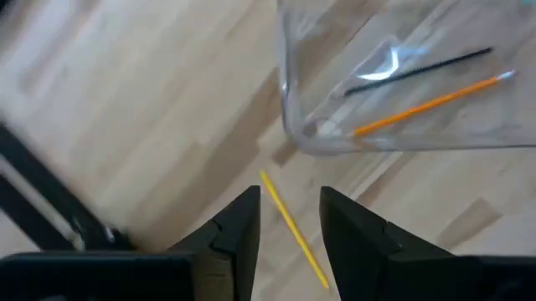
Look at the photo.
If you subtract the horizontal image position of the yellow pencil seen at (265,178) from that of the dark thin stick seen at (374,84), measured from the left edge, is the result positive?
yes
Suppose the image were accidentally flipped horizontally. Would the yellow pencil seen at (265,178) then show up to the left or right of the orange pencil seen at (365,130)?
right
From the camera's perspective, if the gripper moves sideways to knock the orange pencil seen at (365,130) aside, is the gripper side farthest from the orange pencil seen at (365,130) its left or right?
left
